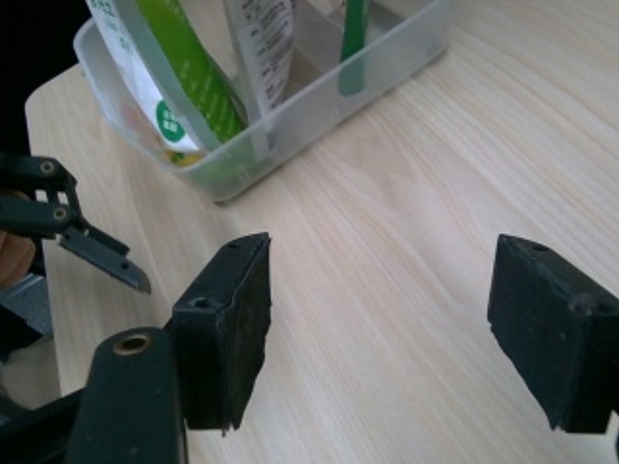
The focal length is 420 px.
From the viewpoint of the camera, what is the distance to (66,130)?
423 mm

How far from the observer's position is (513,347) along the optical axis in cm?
8.8

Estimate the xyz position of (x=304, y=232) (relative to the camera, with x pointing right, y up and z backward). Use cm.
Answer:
(-0.3, -0.1, -27.0)

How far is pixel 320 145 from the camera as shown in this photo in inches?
11.94

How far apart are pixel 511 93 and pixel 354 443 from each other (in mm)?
234

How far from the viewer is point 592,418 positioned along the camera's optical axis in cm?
6.9

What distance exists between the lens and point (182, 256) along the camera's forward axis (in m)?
0.29

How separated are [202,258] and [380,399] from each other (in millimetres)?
150

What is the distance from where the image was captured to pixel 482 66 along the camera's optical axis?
28.9 cm

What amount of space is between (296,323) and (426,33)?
20.7 centimetres

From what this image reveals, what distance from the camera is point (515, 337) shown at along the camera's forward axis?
87mm

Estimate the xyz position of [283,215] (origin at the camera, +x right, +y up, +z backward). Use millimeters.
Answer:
(-17, 11, -283)

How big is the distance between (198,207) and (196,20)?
15.0cm

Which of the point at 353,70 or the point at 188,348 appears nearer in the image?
the point at 188,348

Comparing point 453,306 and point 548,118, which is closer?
point 453,306

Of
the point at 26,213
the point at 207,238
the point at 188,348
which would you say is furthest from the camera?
the point at 207,238

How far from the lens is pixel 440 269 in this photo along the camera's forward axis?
0.23m
